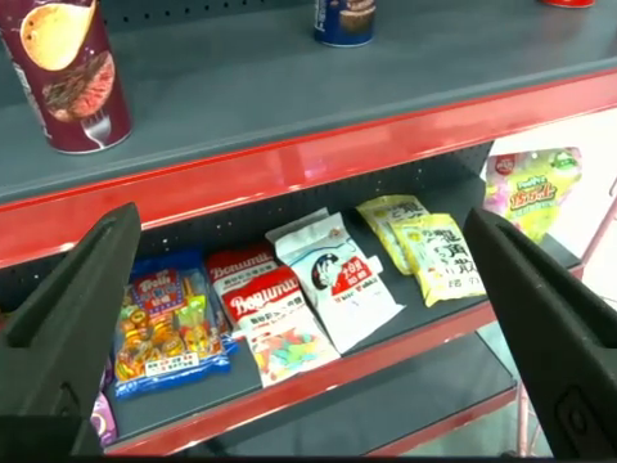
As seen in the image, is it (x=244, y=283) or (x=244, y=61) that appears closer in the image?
(x=244, y=61)

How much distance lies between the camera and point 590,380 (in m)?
0.082

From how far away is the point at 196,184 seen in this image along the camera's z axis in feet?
0.983

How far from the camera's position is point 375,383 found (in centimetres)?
104.4

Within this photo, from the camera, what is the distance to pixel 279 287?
673 millimetres

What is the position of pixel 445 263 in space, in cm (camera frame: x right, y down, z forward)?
(24.2, 5.7, 76.2)

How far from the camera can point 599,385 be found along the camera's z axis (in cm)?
8.0

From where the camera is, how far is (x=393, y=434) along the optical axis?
975 millimetres

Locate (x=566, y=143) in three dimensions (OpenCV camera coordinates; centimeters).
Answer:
(43.6, -14.9, 74.6)

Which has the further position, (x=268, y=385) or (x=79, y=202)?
(x=268, y=385)

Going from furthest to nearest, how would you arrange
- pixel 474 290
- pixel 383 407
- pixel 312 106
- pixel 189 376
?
pixel 383 407, pixel 474 290, pixel 189 376, pixel 312 106

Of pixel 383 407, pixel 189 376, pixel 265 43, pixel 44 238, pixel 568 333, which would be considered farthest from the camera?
pixel 383 407

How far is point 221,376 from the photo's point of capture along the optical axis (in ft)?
1.986

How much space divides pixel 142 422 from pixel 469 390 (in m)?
0.815

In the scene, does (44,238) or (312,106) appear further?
(312,106)

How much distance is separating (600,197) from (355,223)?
0.491 metres

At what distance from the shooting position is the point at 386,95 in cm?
36.6

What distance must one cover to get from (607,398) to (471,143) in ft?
1.116

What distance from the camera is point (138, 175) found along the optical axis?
0.931 feet

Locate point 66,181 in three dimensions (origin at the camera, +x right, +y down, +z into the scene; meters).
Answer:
(-0.165, -0.034, 0.272)

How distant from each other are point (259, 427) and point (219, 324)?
419mm

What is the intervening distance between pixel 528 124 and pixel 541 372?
36.9 centimetres
